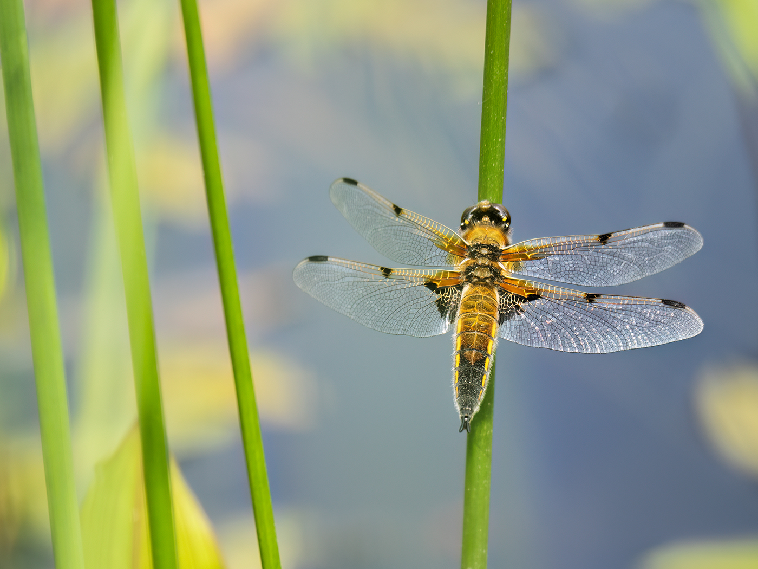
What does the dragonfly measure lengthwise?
2.9 inches.

